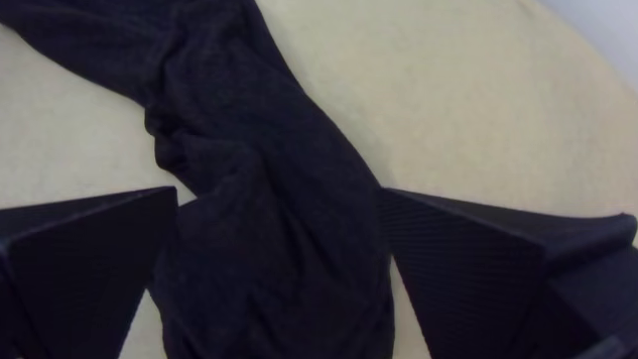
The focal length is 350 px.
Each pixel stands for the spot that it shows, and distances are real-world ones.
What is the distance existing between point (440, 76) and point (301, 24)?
0.445ft

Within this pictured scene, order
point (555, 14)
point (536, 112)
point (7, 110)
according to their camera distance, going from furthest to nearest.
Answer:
1. point (555, 14)
2. point (536, 112)
3. point (7, 110)

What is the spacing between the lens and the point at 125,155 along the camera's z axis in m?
0.223

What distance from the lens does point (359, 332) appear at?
0.698 feet

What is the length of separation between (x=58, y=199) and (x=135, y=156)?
0.071m

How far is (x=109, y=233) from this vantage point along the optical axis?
6.9cm

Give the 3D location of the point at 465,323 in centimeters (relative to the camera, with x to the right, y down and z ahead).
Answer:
(3.5, 3.5, 7.2)

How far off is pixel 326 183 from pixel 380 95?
105 mm

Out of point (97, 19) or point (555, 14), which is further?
point (555, 14)

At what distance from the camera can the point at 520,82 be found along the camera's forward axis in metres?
0.317

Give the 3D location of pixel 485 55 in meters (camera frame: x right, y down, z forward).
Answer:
(0.177, -0.119, 0.315)

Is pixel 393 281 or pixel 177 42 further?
pixel 393 281

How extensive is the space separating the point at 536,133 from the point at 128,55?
14.98 inches

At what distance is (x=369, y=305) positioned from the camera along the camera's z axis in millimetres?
221

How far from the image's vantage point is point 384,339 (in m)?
0.218

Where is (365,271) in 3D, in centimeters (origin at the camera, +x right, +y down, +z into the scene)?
(3.1, 6.2, 22.4)

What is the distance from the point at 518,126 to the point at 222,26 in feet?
0.937

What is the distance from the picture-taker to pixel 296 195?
0.215 meters

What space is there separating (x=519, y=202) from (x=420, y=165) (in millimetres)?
109

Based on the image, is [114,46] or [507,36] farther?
[507,36]

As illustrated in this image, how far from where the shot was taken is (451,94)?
29.2 centimetres

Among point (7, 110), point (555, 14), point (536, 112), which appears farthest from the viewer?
point (555, 14)

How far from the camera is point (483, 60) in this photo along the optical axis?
31.3 cm
